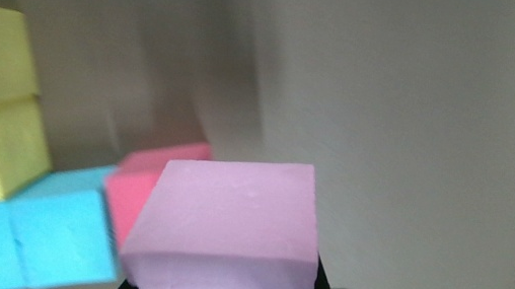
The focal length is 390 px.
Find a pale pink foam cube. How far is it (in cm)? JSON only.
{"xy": [219, 253], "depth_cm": 11.8}
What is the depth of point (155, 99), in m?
0.293
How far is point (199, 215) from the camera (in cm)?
13.4
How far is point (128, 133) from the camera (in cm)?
29.7
